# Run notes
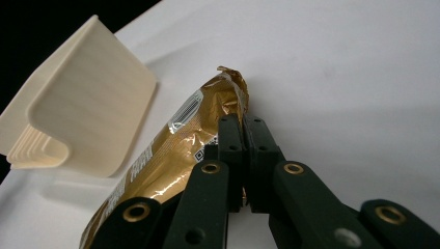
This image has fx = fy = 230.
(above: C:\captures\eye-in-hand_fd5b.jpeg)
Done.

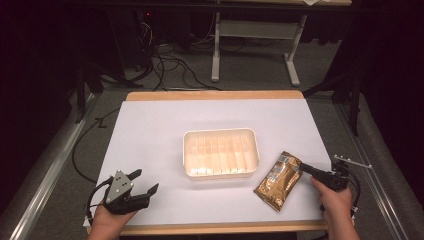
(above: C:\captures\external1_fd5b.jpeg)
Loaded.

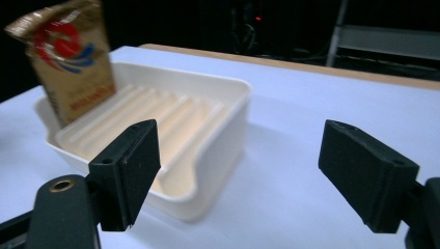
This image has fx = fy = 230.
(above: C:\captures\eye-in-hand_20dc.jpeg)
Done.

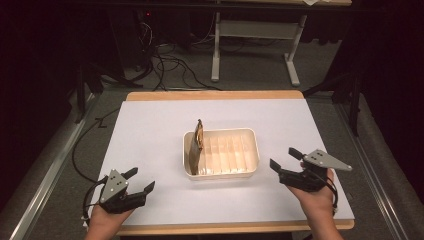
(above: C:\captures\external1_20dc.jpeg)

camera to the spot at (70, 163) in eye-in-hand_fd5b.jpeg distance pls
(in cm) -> 18.5 centimeters
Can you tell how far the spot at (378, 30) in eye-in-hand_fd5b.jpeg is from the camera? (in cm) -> 13.1 centimeters
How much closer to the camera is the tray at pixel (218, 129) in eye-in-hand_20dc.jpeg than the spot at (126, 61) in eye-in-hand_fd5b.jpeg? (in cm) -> 4.0 centimeters
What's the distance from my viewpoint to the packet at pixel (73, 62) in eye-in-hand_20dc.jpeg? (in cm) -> 24.4 centimeters
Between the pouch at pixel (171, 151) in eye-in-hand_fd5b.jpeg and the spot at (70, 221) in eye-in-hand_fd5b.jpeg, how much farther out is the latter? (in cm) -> 10.6 centimeters
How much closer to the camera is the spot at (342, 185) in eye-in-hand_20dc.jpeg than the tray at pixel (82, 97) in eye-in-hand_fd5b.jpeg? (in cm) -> 10.5 centimeters
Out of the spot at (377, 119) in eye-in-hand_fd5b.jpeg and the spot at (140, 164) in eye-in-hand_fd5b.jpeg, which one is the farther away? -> the spot at (140, 164) in eye-in-hand_fd5b.jpeg
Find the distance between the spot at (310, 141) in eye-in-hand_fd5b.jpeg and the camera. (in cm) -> 12.4 centimeters
